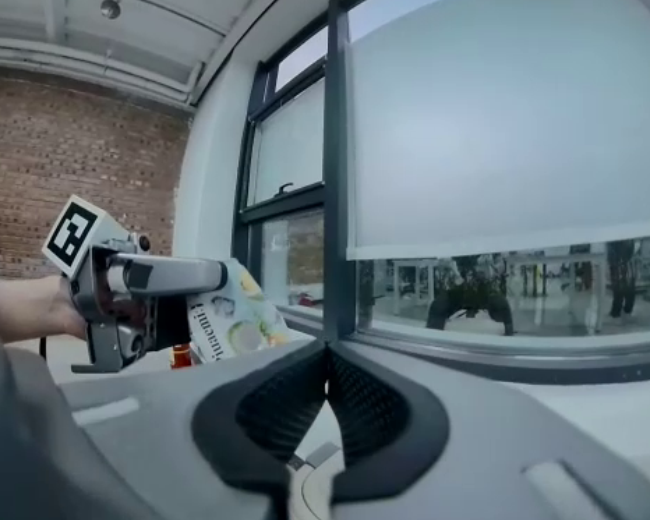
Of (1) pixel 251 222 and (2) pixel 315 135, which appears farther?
(1) pixel 251 222

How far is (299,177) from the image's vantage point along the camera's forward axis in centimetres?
106.9

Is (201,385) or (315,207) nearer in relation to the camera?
(201,385)

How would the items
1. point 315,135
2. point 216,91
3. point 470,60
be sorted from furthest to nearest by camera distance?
1. point 216,91
2. point 315,135
3. point 470,60

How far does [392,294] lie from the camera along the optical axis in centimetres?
80.0

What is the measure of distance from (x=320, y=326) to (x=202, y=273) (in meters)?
0.813

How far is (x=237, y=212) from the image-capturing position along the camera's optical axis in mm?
1397

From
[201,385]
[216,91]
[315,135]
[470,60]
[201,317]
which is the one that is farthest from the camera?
[216,91]

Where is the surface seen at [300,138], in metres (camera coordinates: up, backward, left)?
(0.687, -1.076, 0.144)

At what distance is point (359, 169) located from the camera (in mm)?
853

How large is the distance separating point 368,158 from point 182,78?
8.339ft

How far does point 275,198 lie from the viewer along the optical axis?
111.3cm

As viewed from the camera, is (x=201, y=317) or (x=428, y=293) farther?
(x=428, y=293)

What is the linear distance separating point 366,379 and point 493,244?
2.178ft

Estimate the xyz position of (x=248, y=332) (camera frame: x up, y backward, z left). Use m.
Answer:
(-0.070, -0.192, 0.072)

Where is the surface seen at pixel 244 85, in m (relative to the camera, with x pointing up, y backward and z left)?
(1.456, -1.376, 0.699)

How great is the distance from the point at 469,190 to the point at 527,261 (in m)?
0.290

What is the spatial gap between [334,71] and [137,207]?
2.143m

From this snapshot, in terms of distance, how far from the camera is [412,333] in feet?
2.445

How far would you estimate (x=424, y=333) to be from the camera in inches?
28.13

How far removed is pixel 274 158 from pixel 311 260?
732mm

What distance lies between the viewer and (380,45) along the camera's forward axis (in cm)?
74.1

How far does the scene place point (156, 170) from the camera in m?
1.756
